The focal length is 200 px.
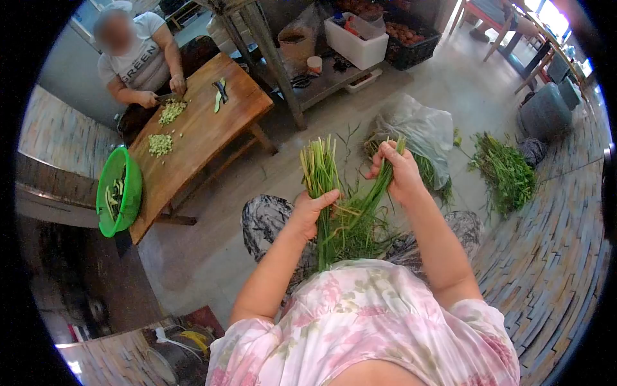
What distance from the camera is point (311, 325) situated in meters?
0.22

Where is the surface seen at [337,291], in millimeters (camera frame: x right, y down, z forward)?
(34, 161, 298)

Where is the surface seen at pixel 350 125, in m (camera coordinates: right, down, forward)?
(0.170, -0.337, 0.922)

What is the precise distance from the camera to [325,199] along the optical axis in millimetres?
363

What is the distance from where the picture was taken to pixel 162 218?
0.79 m

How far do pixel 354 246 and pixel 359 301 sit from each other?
544 mm

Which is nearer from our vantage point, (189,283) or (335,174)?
(335,174)

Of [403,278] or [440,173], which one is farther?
[440,173]

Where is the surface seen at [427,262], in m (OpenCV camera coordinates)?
(0.203, 0.125, 0.304)

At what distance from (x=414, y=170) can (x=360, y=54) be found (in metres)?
0.78

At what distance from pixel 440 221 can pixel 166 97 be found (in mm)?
1060

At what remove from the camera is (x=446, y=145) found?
76.4 cm

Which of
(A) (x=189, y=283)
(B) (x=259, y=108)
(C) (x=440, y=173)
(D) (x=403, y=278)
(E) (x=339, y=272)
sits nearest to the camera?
(D) (x=403, y=278)

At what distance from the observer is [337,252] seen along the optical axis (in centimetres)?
80.2

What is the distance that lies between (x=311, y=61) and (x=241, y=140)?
0.51 meters

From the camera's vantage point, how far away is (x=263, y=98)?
594 millimetres

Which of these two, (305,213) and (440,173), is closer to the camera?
(305,213)

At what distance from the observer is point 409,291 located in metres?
0.26

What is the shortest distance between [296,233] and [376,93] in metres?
0.86

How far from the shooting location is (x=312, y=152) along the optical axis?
34.4 cm

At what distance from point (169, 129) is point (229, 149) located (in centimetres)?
33.3

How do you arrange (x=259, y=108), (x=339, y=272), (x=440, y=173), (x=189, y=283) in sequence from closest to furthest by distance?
(x=339, y=272) → (x=259, y=108) → (x=440, y=173) → (x=189, y=283)

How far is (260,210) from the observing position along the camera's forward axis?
1.508ft
